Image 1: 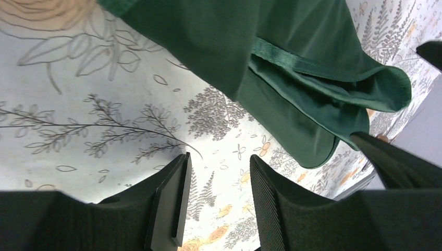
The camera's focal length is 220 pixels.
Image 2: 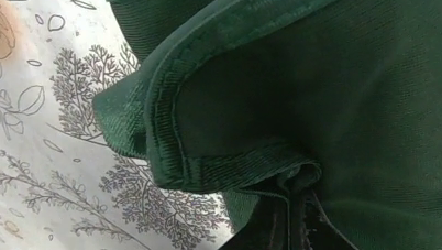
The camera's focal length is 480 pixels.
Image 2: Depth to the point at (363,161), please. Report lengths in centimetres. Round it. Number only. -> 12
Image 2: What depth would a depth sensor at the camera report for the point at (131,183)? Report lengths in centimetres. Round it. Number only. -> 19
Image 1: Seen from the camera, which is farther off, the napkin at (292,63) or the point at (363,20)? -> point at (363,20)
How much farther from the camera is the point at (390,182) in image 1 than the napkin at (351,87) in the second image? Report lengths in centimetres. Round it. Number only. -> 5
